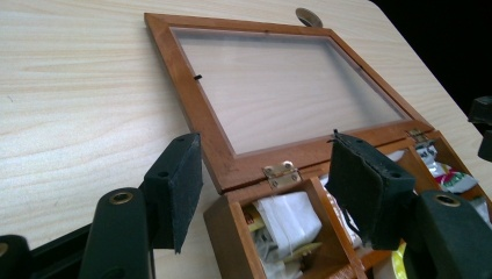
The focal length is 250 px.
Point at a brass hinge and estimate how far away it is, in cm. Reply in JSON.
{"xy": [282, 172], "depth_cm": 16.5}
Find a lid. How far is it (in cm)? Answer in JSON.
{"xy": [275, 84], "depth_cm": 28.1}
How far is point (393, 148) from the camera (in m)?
0.222
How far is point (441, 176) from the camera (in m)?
0.239
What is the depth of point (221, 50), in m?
0.273
